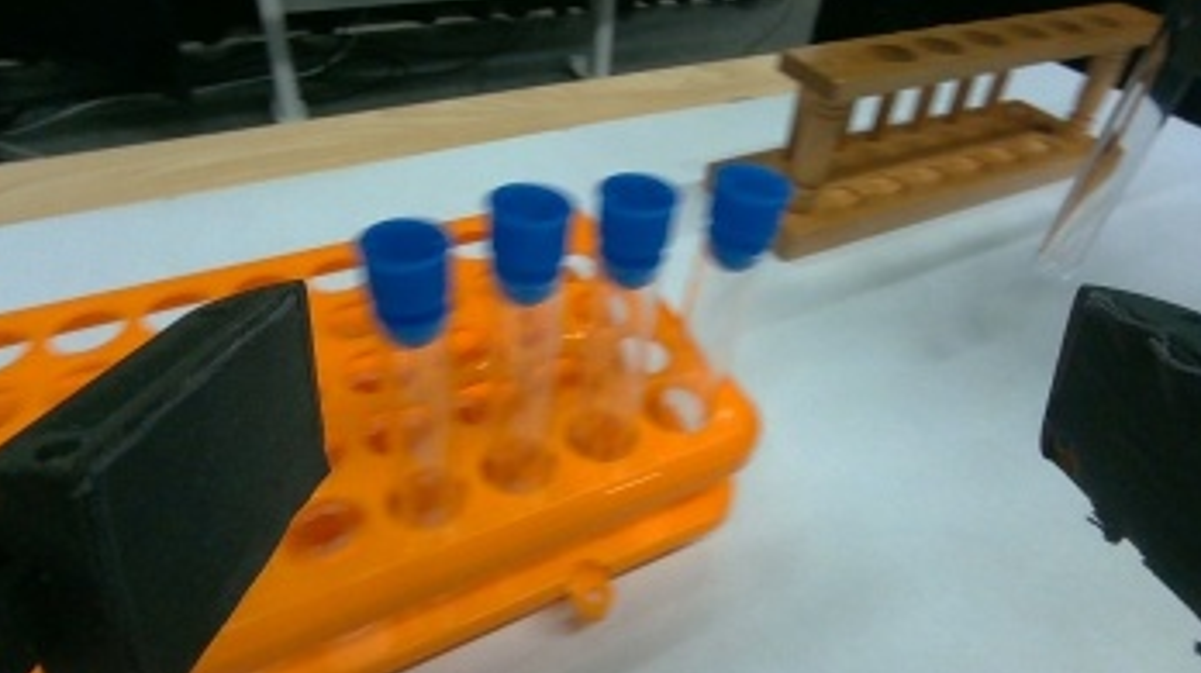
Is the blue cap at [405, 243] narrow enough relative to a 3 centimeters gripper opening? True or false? true
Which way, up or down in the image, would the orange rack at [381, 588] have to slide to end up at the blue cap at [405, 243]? up
